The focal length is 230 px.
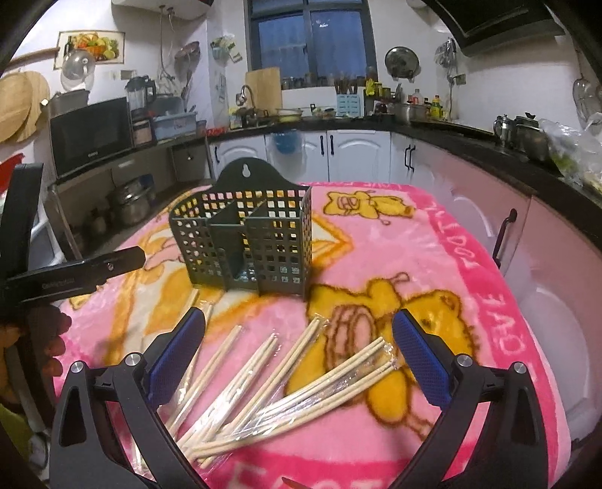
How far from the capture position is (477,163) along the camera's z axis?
37.2 cm

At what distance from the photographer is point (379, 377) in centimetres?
17.8

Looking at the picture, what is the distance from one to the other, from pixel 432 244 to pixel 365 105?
1.707 meters

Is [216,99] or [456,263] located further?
[216,99]

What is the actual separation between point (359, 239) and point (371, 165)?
116.5 centimetres

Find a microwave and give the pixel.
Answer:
(90,134)

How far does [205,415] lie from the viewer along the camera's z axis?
0.492 ft

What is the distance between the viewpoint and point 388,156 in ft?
4.319

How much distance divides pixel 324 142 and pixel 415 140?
66.4cm

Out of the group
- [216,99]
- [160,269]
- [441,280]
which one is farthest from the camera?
[216,99]

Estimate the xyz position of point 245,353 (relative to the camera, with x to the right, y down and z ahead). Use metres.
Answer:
(-0.055, 0.111, 0.217)

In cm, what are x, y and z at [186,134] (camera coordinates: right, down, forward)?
(-75.4, -75.5, 127.9)

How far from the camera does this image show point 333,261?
34.2 cm

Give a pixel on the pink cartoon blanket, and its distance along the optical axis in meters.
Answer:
(471, 263), 0.289 meters

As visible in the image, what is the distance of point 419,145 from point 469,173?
44.3cm

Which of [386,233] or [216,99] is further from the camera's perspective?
[216,99]

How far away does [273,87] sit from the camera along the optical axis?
163.8cm

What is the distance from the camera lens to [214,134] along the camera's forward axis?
1418mm

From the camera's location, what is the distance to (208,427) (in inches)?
5.48
